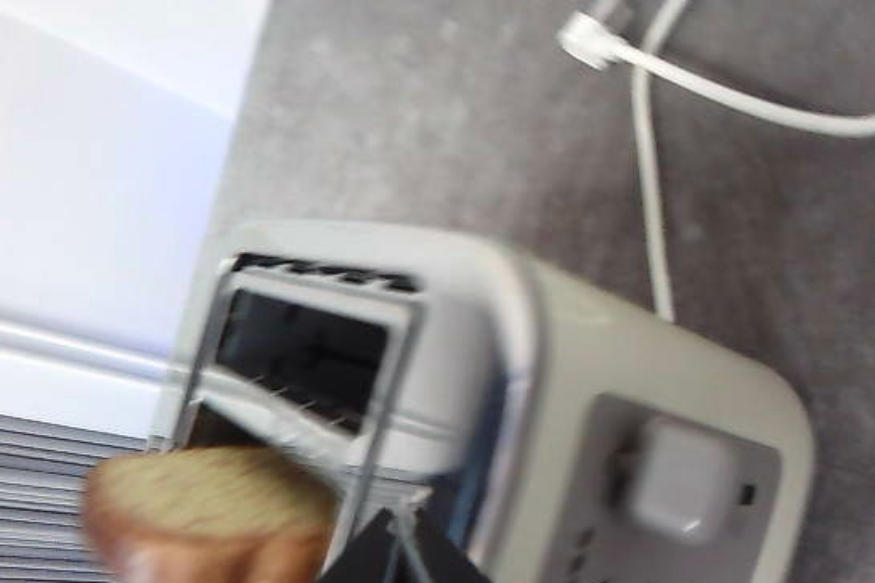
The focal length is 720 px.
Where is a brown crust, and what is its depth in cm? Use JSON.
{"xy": [272, 566], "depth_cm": 22.9}
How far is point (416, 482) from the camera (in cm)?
19.9
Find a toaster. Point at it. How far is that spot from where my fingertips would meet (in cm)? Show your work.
Where the fingertips would meet: at (416, 556), depth ~ 12.3 cm
Toaster: at (614, 464), depth ~ 19.9 cm
Ahead = object depth - fingertip depth = 19.9 - 12.3 = 7.6 cm
Right of the fingertips ~ 5.5 cm
Down from the fingertips ~ -0.7 cm
Distance = sqrt(ahead**2 + right**2 + down**2) = sqrt(7.6**2 + 5.5**2 + (-0.7)**2) = 9.4 cm
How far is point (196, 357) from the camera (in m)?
0.356
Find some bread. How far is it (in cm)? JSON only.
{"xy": [211, 522], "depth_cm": 23.5}
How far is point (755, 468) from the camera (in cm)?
24.4
